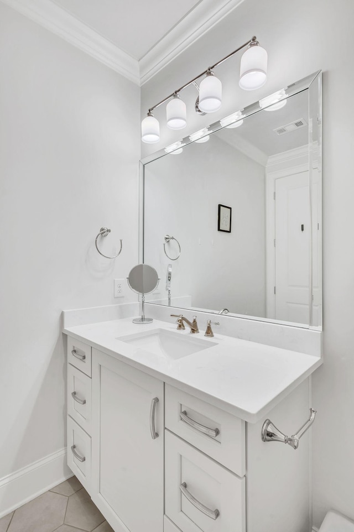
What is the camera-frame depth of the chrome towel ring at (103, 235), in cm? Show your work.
Opposite edges: (107, 227), (107, 259)
Actual span across the view ≈ 20.8 cm
Apparent span = 259 - 227 = 32 px
Focal length ≈ 270 px
Distance from the camera = focal length · actual span / apparent span = 270 · 20.8 / 32 = 175.5 cm
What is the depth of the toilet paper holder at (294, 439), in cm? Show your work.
Opposite edges: (261, 432), (315, 418)
Actual span across the view ≈ 16.1 cm
Apparent span = √((315 - 261)² + (432 - 418)²) = 56 px
Distance from the camera = focal length · actual span / apparent span = 270 · 16.1 / 56 = 77.6 cm
